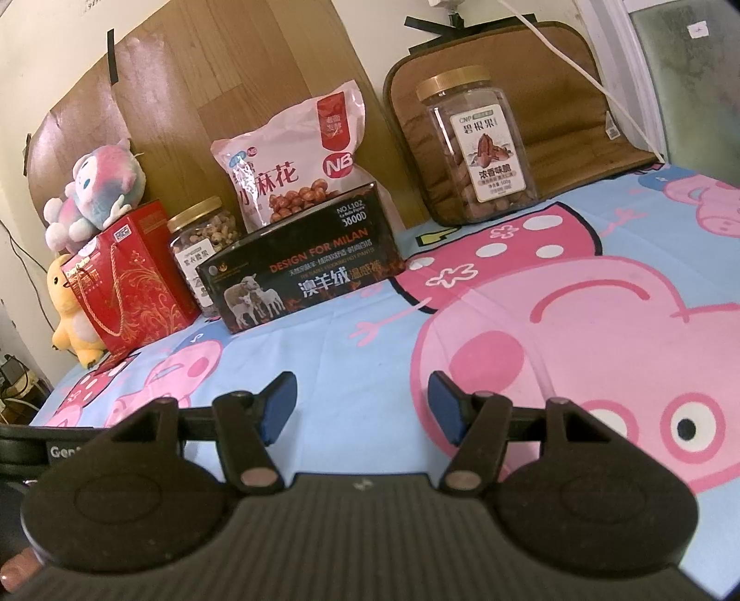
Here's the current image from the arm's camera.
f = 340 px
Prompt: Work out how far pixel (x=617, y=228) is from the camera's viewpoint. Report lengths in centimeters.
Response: 22.1 centimeters

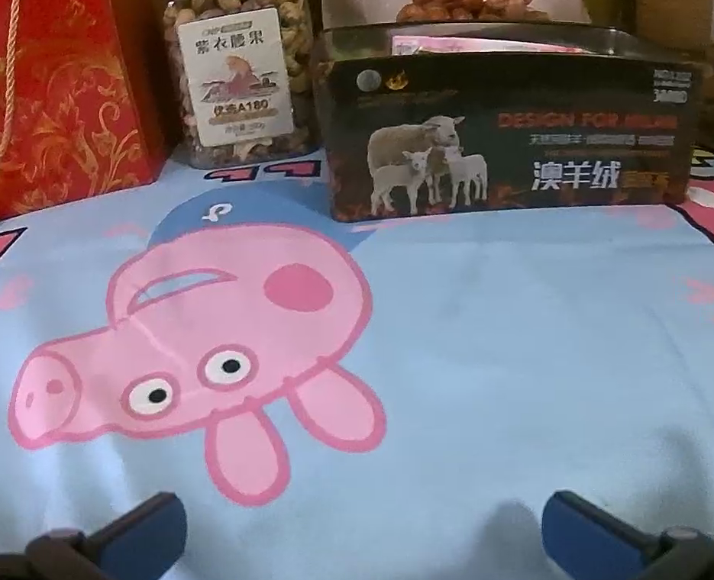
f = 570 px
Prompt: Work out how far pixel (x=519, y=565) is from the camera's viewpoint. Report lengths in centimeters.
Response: 13.3 centimeters

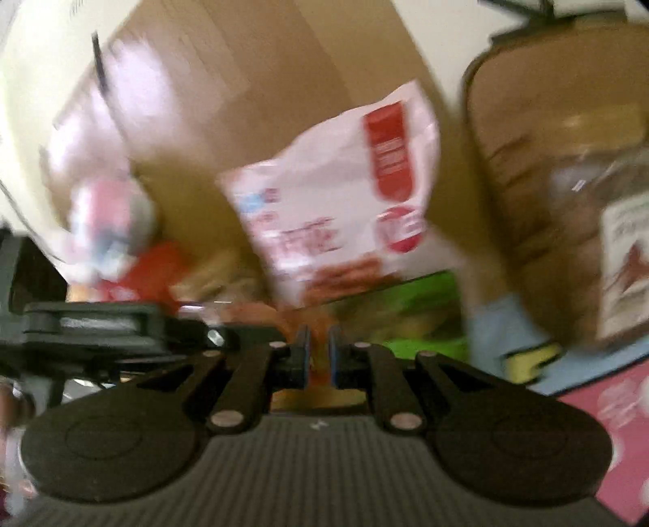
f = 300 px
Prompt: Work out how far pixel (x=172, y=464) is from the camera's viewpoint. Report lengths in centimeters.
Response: 4.2 centimeters

